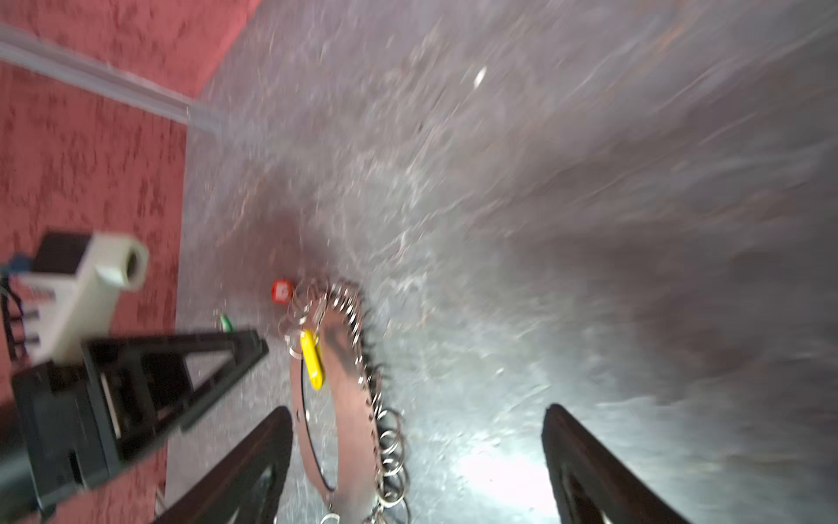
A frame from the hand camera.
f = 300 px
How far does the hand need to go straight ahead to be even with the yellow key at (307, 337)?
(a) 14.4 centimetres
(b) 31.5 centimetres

(a)

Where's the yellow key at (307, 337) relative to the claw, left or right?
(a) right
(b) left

(b)

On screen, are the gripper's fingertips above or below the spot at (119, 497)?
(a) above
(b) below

(a)

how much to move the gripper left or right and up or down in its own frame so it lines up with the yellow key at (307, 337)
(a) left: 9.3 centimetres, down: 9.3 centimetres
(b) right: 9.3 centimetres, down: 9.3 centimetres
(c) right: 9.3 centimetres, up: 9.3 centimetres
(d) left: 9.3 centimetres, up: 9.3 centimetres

(a)

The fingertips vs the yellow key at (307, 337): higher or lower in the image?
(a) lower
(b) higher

(a)

